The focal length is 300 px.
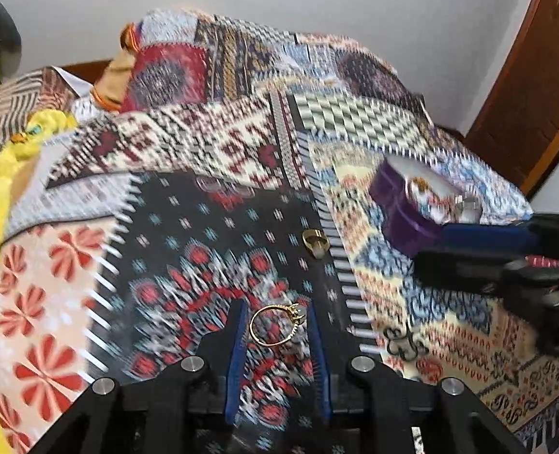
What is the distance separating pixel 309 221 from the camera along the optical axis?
0.719 feet

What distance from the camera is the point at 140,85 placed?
1.578 feet

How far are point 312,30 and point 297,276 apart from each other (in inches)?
60.05

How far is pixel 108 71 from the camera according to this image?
0.52 meters

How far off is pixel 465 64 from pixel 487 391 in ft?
7.20

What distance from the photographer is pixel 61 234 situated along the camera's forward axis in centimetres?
14.8

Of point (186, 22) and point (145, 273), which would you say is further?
point (186, 22)

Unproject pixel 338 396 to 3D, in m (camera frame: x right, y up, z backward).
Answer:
(0.016, -0.044, -0.068)

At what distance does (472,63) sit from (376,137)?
2.00 metres

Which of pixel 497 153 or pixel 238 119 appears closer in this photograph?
pixel 238 119

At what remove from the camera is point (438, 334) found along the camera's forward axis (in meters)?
0.15

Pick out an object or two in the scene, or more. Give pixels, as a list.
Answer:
- gold ring (276, 325)

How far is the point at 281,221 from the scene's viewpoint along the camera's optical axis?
8.04 inches

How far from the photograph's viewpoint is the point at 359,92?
66.0cm

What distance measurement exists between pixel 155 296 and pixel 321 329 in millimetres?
85

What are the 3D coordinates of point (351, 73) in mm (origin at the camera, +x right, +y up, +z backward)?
(191, 411, -704)

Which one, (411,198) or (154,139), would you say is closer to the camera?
(411,198)

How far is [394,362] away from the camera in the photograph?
0.14m
